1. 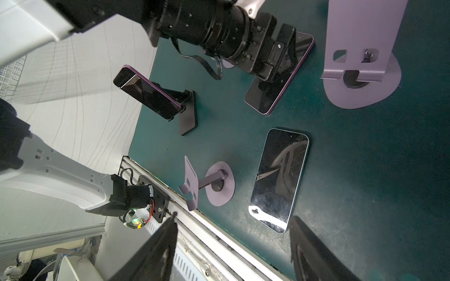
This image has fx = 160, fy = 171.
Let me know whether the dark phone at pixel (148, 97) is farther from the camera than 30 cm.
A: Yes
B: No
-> A
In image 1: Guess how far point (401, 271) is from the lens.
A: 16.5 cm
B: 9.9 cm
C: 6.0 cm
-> A
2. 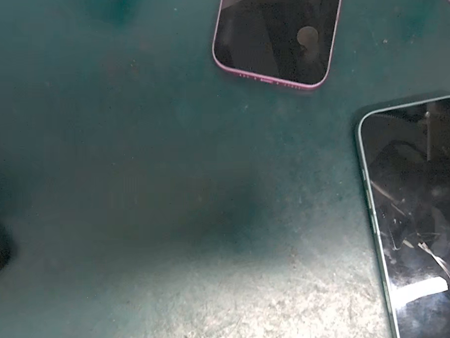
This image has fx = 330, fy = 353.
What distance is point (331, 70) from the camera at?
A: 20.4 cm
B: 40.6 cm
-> A
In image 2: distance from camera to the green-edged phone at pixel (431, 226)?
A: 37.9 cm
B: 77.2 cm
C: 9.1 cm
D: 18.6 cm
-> D
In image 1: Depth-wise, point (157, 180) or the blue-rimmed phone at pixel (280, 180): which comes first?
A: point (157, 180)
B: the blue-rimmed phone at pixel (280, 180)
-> B
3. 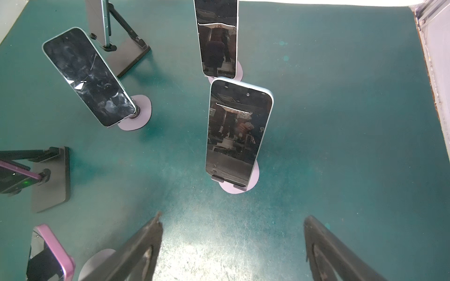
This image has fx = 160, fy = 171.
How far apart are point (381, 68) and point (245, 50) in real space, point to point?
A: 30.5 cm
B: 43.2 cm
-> A
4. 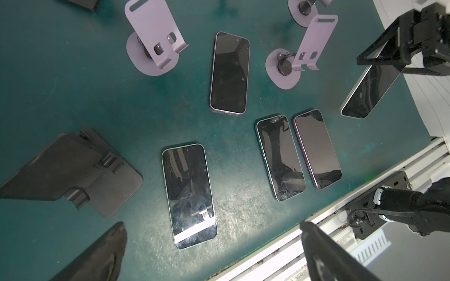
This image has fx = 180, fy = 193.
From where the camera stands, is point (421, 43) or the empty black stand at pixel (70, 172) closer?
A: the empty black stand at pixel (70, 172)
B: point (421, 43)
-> A
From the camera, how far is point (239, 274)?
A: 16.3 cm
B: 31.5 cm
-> B
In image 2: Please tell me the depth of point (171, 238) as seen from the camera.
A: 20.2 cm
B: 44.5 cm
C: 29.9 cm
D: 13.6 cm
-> A
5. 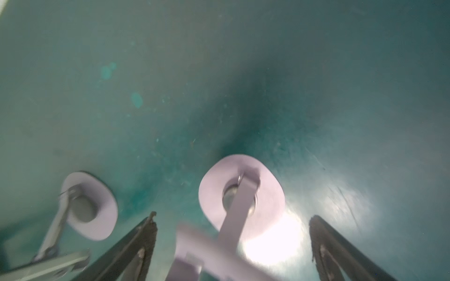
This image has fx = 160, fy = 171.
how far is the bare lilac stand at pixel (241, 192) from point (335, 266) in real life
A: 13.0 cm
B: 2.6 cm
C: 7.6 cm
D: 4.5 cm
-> C
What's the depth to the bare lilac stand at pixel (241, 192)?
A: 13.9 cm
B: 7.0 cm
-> A
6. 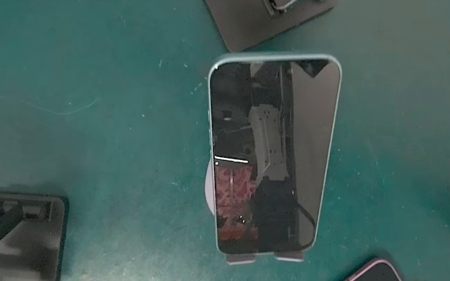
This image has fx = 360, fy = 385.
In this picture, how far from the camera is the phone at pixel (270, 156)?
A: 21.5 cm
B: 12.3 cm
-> A
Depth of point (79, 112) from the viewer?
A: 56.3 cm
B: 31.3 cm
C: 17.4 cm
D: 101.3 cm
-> B
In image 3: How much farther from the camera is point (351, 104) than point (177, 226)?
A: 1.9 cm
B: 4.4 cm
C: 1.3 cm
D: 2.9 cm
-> B
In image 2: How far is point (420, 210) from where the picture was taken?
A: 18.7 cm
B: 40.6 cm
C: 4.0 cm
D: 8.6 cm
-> A
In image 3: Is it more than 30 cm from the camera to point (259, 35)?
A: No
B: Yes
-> B
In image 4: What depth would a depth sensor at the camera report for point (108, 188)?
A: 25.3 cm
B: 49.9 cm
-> A
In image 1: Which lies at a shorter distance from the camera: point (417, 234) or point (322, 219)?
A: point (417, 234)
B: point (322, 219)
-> A
